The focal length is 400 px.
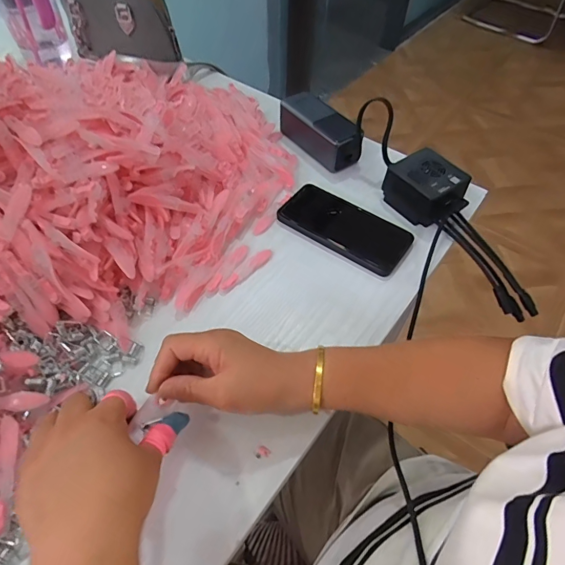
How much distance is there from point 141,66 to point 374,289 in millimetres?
521

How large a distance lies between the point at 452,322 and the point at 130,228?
1.132 m

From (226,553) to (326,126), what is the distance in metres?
0.502

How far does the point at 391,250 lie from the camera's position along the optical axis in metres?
0.466

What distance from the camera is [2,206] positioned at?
376 millimetres

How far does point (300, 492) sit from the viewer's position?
0.477 meters

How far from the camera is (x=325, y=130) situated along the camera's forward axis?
1.787ft

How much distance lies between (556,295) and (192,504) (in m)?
1.630

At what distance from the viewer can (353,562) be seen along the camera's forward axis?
12.69 inches

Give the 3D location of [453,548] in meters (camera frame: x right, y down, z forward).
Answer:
(0.111, 0.173, 0.255)

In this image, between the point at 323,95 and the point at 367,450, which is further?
the point at 323,95

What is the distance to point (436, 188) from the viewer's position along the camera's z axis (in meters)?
0.477

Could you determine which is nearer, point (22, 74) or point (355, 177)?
point (22, 74)

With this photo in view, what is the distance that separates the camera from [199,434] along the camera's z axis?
1.112ft

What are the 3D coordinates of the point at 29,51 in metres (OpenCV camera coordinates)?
(-0.435, -0.397, 0.694)

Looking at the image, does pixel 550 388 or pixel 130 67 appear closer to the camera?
pixel 550 388

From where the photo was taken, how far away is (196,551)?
11.47 inches

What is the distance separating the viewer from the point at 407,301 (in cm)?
42.9

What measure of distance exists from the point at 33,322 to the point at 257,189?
294 millimetres

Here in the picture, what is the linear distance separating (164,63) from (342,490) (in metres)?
0.682

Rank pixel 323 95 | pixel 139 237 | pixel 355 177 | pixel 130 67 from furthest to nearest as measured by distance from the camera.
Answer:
pixel 323 95 > pixel 130 67 > pixel 355 177 > pixel 139 237

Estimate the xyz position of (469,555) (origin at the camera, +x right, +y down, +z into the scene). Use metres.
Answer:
(0.115, 0.167, 0.240)

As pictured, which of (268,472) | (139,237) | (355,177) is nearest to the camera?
(268,472)
